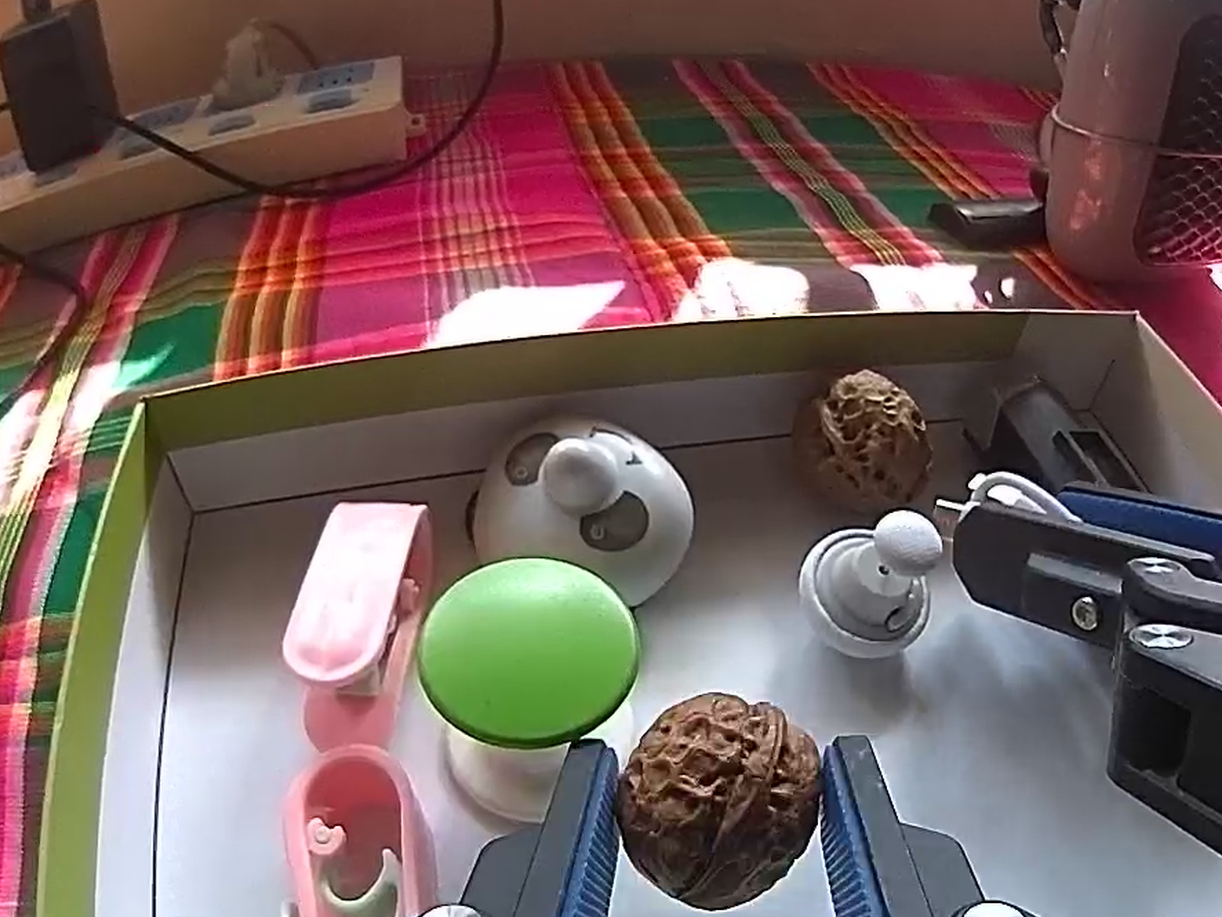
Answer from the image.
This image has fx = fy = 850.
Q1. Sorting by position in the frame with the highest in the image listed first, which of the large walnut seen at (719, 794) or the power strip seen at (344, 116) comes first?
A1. The power strip

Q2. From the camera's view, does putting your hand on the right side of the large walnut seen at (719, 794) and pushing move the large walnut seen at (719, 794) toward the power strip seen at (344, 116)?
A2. Yes

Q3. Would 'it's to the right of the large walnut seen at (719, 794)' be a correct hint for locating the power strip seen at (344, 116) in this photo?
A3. No

